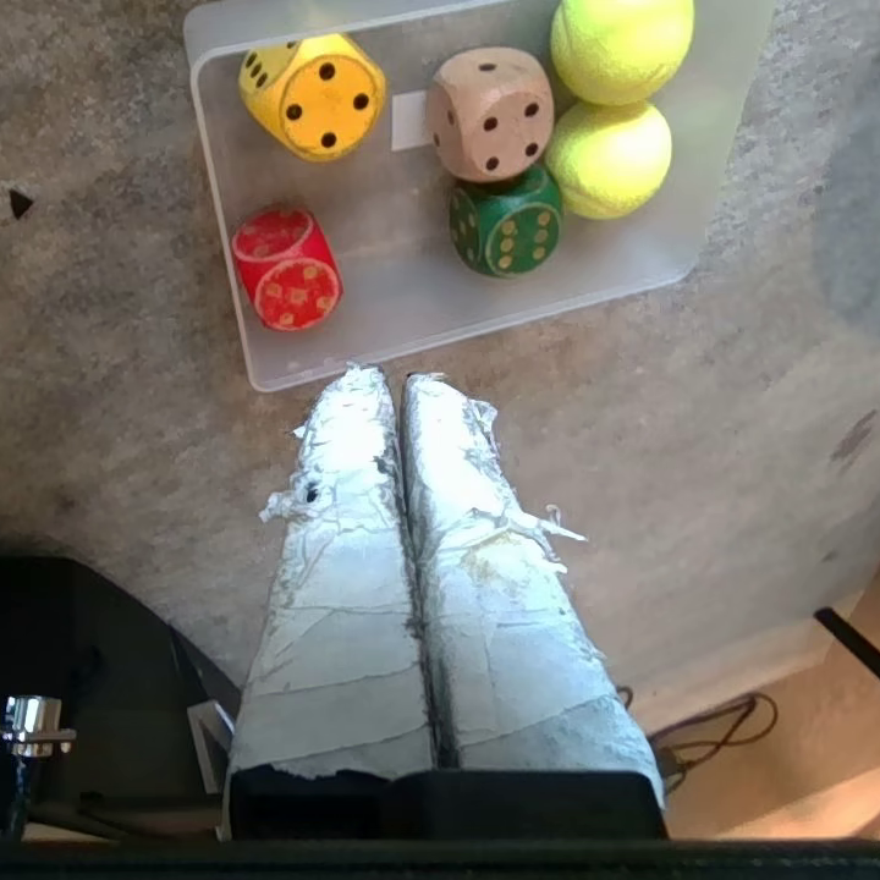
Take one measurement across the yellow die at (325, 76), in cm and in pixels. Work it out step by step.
True size ≈ 5.3 cm
Edge pixels: (269, 133), (357, 45)
Size in pixels = √((357 - 269)² + (133 - 45)²) = 124 px
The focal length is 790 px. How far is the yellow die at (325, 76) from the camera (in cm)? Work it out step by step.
Distance = focal length × true size / size in pixels = 790 × 5.3 / 124 = 33.8 cm
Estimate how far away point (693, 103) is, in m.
0.398
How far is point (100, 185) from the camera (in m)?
0.398
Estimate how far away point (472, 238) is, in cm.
44.2
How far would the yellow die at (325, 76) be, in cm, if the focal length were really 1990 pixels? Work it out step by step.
Distance = focal length × true size / size in pixels = 1990 × 5.3 / 124 = 85.1 cm
